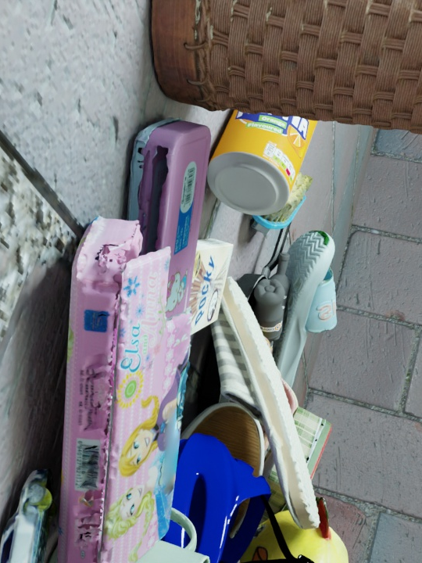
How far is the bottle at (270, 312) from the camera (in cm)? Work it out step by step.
Opposite edges: (272, 276), (272, 341)
True size parallel to the image plane ≈ 8.1 cm
Size in the image = 341 − 276 = 65 px
Focal length ≈ 720 px
Depth = focal length × true size ÷ size in the image = 720 × 8.1 ÷ 65 = 89.7 cm
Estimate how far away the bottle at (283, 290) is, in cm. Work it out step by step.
Opposite edges: (281, 252), (278, 338)
True size parallel to the image plane ≈ 10.9 cm
Size in the image = √((281 − 278)² + (338 − 252)²) = 86 px
Depth = focal length × true size ÷ size in the image = 720 × 10.9 ÷ 86 = 91.3 cm
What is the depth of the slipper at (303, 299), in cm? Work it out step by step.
Opposite edges: (314, 230), (292, 385)
True size parallel to the image plane ≈ 21.1 cm
Size in the image = √((314 − 292)² + (385 − 230)²) = 157 px
Depth = focal length × true size ÷ size in the image = 720 × 21.1 ÷ 157 = 96.8 cm
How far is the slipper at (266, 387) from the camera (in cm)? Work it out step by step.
Opposite edges: (227, 278), (309, 528)
True size parallel to the image plane ≈ 27.0 cm
Size in the image = √((309 − 227)² + (528 − 278)²) = 263 px
Depth = focal length × true size ÷ size in the image = 720 × 27.0 ÷ 263 = 73.9 cm
